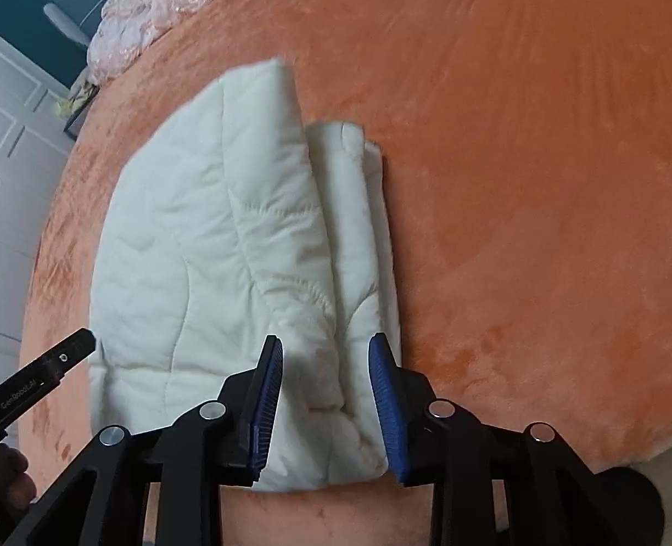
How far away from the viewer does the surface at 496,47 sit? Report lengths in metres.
0.272 metres.
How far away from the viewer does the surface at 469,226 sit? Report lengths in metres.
0.222 metres.
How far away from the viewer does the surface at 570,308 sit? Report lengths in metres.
0.177 metres.
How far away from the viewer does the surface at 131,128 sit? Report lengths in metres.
0.619 metres.
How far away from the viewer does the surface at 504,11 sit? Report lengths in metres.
0.286 metres.
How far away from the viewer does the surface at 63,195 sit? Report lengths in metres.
0.729 metres.
